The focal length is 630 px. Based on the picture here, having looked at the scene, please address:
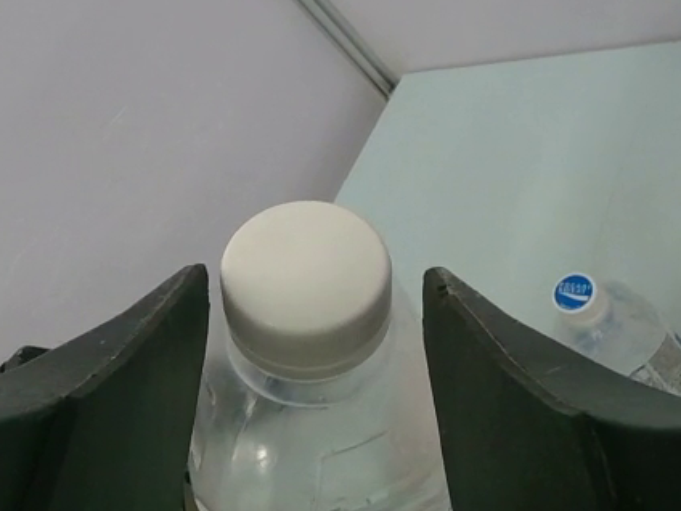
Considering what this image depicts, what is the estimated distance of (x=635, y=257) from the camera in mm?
608

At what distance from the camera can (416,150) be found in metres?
0.910

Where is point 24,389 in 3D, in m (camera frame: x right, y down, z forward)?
(-0.040, 0.017, 0.078)

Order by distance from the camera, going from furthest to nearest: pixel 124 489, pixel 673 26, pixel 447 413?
pixel 673 26 > pixel 447 413 > pixel 124 489

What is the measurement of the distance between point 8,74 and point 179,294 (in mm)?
721

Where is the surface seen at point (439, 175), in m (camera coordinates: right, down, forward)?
(0.133, -0.108, 0.851)

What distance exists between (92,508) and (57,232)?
0.772m

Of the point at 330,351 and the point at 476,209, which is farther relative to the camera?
the point at 476,209

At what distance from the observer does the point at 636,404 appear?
7.3 centimetres

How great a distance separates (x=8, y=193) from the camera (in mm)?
729

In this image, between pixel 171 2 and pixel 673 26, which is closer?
pixel 673 26

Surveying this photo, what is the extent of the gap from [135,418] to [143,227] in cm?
79.4

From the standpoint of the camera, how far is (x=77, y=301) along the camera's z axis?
80.3 centimetres

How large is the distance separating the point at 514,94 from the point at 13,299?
691 millimetres

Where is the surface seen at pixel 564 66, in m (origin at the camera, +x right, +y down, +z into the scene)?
(0.288, -0.243, 0.799)

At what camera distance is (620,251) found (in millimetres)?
620

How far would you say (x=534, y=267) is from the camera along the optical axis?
67.8cm

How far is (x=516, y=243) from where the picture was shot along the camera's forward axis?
70.7 cm

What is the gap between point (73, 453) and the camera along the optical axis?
0.069m

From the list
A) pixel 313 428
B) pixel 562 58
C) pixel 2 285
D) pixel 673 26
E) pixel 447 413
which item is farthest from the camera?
pixel 562 58

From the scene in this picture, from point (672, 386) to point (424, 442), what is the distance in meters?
0.336

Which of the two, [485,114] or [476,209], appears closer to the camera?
[476,209]
